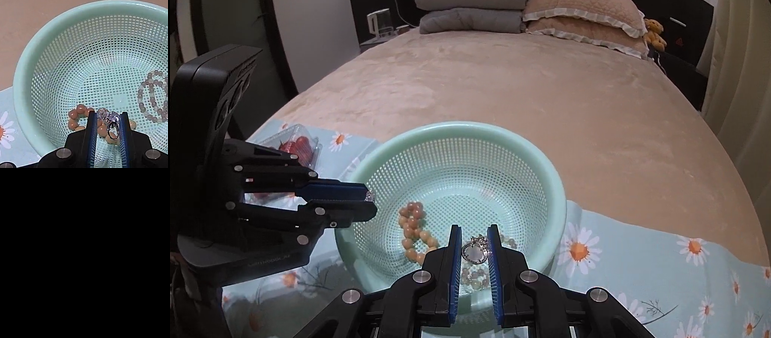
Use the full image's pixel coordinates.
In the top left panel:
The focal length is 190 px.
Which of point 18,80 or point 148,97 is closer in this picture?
point 18,80

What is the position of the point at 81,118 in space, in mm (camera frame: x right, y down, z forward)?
(-3, 40, 216)

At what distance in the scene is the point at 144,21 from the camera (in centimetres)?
22.3

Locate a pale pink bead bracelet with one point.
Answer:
(155, 95)

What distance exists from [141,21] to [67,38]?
0.096m

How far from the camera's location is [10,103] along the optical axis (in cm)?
24.0

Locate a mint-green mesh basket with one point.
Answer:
(58, 30)

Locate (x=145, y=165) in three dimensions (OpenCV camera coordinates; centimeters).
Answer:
(2.6, 3.7, 7.5)

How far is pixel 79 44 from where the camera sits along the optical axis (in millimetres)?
245

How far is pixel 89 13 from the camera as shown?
0.220 meters

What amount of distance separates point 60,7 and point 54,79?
18.0cm

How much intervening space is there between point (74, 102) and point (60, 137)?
0.057 m

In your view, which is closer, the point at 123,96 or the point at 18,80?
the point at 18,80

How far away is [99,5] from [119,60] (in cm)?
8.3

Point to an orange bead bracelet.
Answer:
(76,114)

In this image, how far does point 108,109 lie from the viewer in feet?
0.739

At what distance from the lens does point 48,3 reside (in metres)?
0.359

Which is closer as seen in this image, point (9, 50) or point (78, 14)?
point (78, 14)

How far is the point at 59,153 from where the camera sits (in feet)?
0.269

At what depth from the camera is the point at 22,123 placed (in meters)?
0.149
